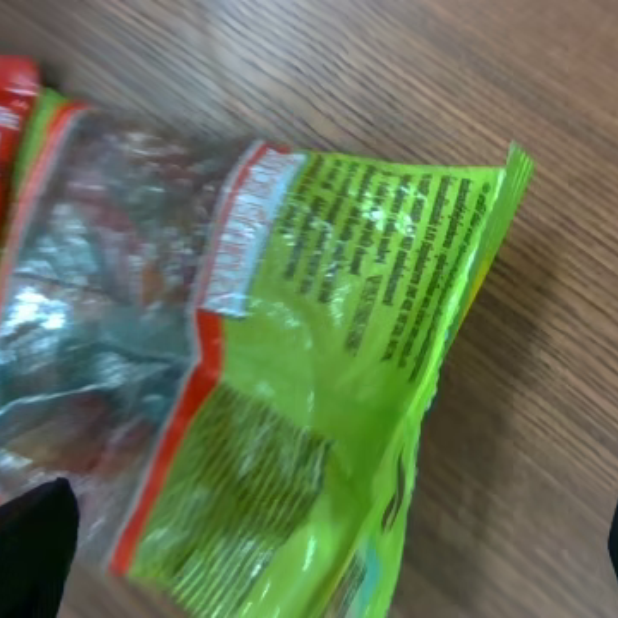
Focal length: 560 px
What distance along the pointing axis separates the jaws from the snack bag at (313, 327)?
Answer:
43 mm
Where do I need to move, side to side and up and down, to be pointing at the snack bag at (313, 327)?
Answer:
7 mm left, 14 mm up
